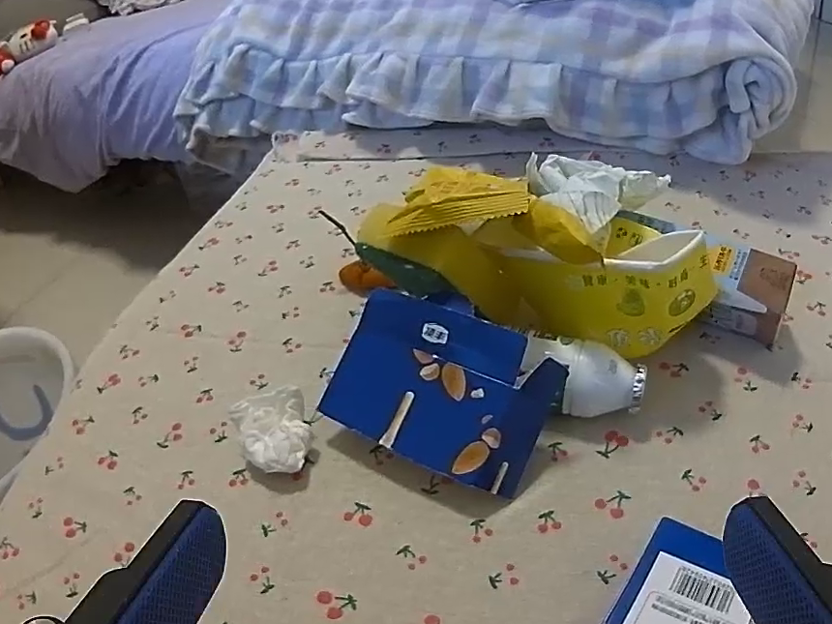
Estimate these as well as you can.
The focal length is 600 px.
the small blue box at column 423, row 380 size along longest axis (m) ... 0.103
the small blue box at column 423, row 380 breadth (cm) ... 7.0
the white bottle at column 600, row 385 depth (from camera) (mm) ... 277
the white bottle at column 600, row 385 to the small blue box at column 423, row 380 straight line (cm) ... 8.3
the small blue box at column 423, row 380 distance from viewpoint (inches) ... 10.7
